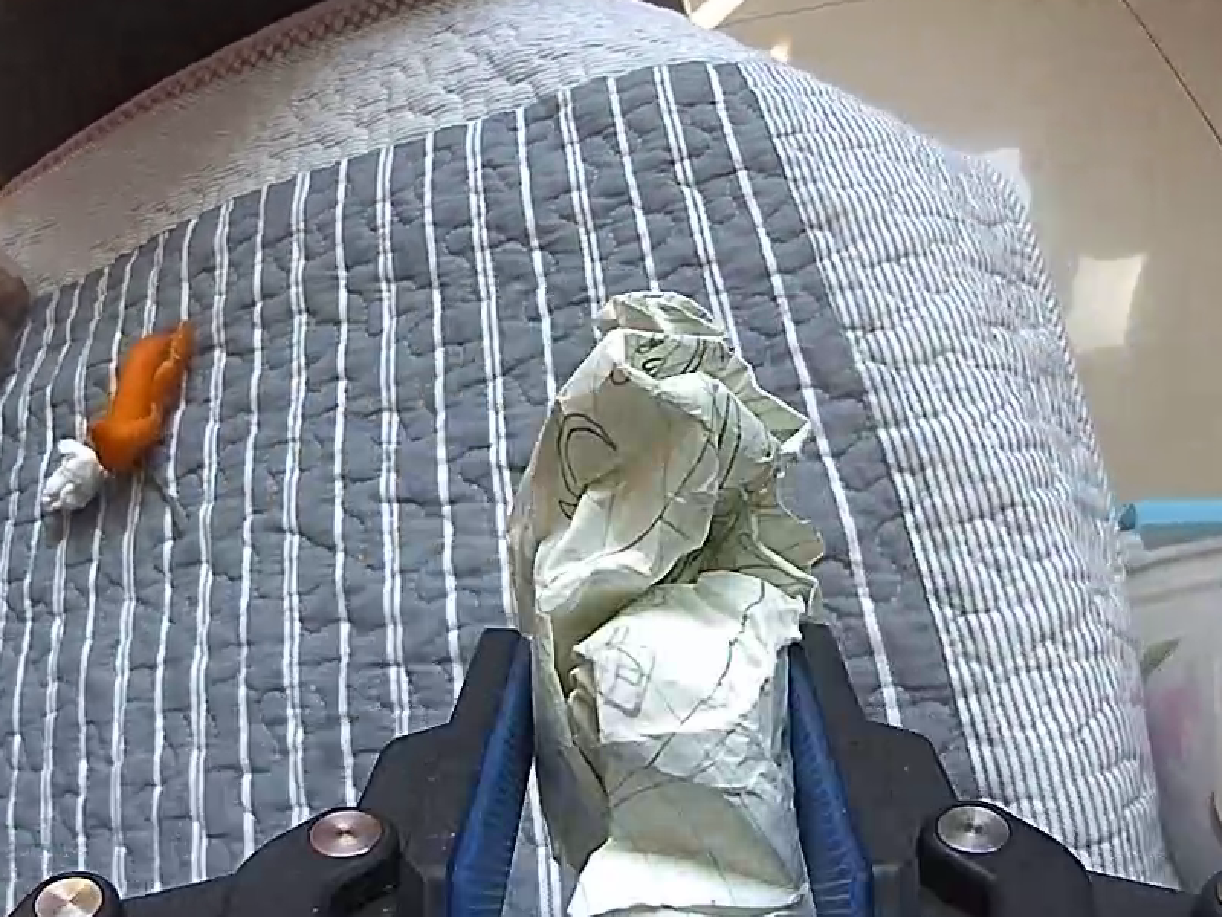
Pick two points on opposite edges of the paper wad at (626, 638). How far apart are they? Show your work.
Actual size ≈ 3.3 cm
Opposite edges: (526, 634), (790, 645)
Size in the image = √((790 - 526)² + (645 - 634)²) = 264 px
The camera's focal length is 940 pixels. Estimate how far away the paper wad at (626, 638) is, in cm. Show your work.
Distance = focal length · actual size / size in the image = 940 · 3.3 / 264 = 11.8 cm
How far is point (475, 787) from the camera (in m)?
0.084
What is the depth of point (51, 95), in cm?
50.5
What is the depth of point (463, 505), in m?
0.319
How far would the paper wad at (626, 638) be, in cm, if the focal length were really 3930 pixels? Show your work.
Distance = focal length · actual size / size in the image = 3930 · 3.3 / 264 = 49.1 cm
